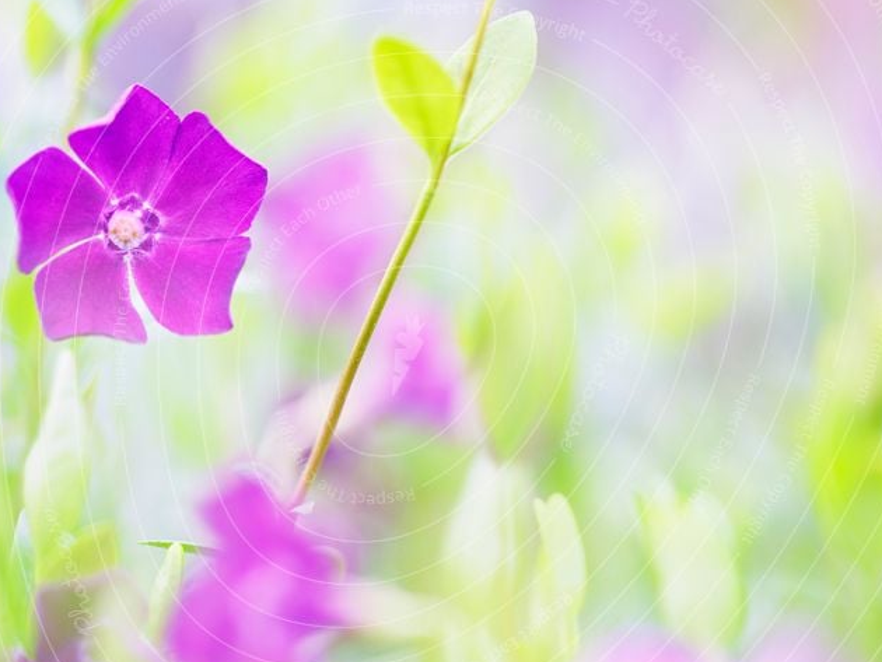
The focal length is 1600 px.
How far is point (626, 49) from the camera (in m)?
0.20
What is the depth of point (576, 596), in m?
0.20
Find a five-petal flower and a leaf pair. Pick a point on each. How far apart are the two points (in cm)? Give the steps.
Five-petal flower: pixel (136, 223), depth ≈ 19.8 cm
Leaf pair: pixel (445, 87), depth ≈ 19.4 cm
Gap in the image plane ≈ 4.1 cm
Depth gap = 19.8 - 19.4 = 0.4 cm
Total distance = sqrt(gap in the image plane^2 + depth gap^2) = sqrt(4.1^2 + 0.4^2) = 4.1 cm
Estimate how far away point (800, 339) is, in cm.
20.0
